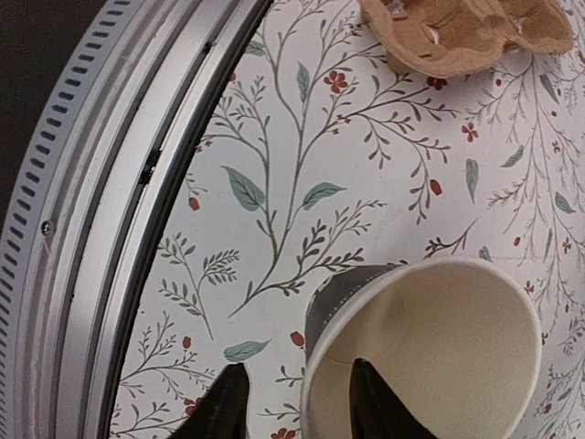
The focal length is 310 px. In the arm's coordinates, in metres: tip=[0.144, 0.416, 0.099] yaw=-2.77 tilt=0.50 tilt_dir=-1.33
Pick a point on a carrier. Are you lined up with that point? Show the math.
Carrier: at (467, 32)
Where the gripper would land: (286, 312)
Offset right in the picture: about 0.133 m
Offset up in the picture: about 0.187 m
Picture right, in the arm's axes = (cos(yaw), sin(yaw)) = (cos(-2.77), sin(-2.77)) = (-0.932, -0.363)
Picture up, in the arm's axes = (-sin(yaw), cos(yaw)) = (0.363, -0.932)
Move = offset right * picture right + offset up * picture up = 0.133 * (-0.932, -0.363) + 0.187 * (0.363, -0.932) = (-0.056, -0.223) m
Target = tip + move = (0.144, 0.416) + (-0.056, -0.223) = (0.088, 0.193) m
Length of the move = sqrt((-0.056)^2 + (-0.223)^2) = 0.230 m
Lined up (within 0.02 m)? 0.230 >= 0.02, so no
